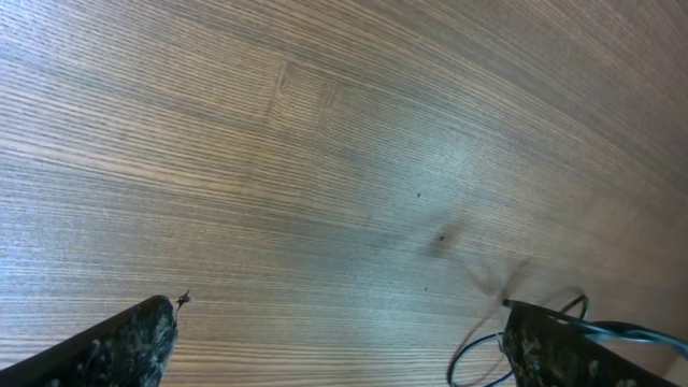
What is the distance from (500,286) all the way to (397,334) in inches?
5.21

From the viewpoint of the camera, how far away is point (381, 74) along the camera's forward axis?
245mm

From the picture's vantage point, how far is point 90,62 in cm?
18.3

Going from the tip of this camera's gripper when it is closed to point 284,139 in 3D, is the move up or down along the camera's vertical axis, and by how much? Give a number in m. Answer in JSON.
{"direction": "up", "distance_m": 0.071}

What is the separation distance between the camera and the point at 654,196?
1.435 ft

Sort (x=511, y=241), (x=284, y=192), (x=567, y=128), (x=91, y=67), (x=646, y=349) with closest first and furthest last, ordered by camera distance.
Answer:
(x=91, y=67), (x=284, y=192), (x=567, y=128), (x=511, y=241), (x=646, y=349)

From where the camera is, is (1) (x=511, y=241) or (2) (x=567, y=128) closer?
(2) (x=567, y=128)

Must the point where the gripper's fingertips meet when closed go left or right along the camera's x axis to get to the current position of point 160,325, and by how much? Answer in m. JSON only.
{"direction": "left", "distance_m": 0.046}

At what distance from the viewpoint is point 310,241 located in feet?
0.904

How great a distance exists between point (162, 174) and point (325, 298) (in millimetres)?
166

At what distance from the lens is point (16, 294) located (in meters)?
0.212

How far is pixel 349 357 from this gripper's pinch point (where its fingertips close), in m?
0.281

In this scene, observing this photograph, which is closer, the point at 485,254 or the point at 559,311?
the point at 485,254

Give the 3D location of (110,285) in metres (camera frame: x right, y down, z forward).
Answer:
(-0.157, 0.061, 0.231)

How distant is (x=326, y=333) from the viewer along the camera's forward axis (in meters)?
0.321

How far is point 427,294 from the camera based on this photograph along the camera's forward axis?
1.151 feet

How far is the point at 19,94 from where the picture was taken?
177 mm

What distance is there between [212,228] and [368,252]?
0.425ft

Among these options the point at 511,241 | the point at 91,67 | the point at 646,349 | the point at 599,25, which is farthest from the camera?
the point at 646,349

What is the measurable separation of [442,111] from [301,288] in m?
0.184

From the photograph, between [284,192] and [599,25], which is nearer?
[284,192]

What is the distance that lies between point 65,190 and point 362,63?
19.9 centimetres

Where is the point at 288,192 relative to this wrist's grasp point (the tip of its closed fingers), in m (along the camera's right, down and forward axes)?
(-0.040, -0.035, 0.158)

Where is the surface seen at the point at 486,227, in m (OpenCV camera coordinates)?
(0.140, 0.033, 0.345)

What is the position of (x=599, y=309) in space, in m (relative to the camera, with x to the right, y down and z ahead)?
(0.370, 0.167, 0.501)

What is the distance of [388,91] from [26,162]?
0.731 ft

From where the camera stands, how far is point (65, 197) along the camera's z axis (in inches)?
7.95
